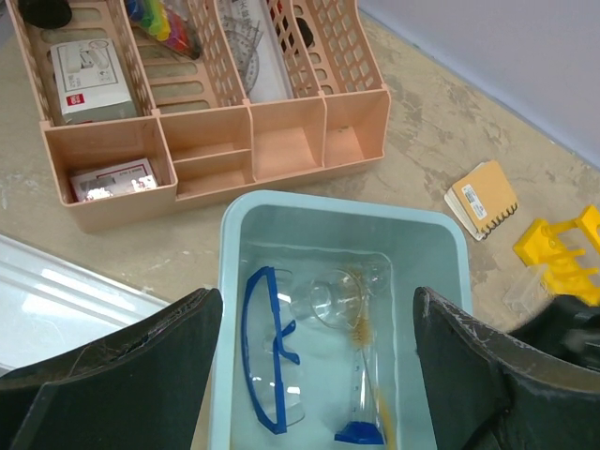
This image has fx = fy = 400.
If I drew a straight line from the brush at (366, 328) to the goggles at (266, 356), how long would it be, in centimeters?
10.7
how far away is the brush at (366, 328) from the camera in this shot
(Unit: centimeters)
42.2
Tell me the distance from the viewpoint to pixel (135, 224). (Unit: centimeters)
40.8
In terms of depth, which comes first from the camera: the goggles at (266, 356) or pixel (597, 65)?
goggles at (266, 356)
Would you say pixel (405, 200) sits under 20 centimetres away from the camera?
no
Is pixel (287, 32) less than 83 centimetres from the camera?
yes
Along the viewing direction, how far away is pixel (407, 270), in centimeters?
39.4
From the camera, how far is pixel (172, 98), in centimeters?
44.8
